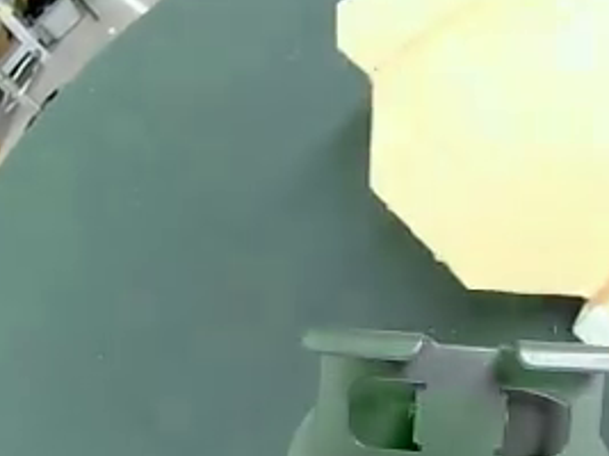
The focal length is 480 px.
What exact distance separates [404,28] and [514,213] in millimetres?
97

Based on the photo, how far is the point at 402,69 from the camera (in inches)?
7.83

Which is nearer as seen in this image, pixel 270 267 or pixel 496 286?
pixel 496 286

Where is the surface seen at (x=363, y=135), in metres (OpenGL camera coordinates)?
(0.034, 0.056, -0.290)

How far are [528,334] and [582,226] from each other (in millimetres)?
65

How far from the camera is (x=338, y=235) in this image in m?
0.268

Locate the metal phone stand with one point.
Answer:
(443, 438)

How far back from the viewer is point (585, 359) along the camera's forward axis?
7.4 cm

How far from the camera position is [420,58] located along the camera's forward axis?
0.653 ft

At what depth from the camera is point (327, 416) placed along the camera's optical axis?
0.299 feet

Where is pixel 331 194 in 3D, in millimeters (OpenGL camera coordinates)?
(15, 19, -280)

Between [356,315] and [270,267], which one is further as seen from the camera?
[270,267]

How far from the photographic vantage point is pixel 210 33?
39.2 cm

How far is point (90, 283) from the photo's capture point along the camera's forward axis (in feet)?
1.066

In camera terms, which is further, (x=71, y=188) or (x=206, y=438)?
(x=71, y=188)

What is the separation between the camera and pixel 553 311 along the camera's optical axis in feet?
0.692

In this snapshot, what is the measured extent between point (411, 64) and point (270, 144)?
0.133 m

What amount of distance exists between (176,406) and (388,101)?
7.89 inches
